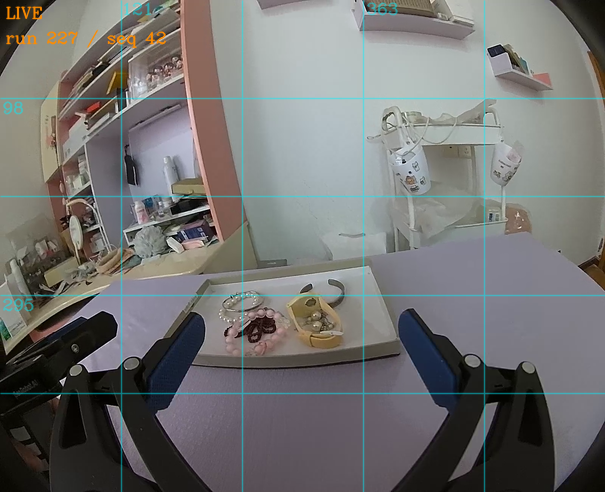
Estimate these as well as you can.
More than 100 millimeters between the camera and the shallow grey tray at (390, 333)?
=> yep
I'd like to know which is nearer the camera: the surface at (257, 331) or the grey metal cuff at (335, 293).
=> the surface at (257, 331)
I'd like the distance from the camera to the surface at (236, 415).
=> 173 millimeters
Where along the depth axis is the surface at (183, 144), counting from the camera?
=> 806 millimeters
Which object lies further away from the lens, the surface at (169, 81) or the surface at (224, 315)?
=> the surface at (169, 81)
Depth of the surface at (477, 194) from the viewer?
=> 746 millimeters
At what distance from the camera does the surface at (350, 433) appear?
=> 144 millimeters
